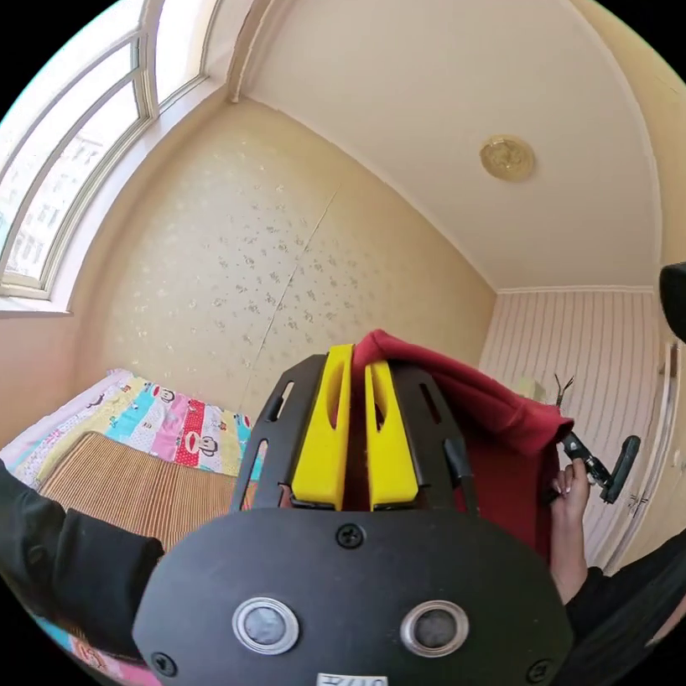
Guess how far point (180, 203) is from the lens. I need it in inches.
Approx. 53 inches
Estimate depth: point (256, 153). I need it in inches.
Approx. 60 inches
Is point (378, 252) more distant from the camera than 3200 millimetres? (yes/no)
No
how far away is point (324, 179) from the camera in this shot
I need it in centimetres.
Approx. 181 centimetres
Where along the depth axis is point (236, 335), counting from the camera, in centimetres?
Approx. 166 centimetres
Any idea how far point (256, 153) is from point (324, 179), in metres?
Approx. 0.64 metres
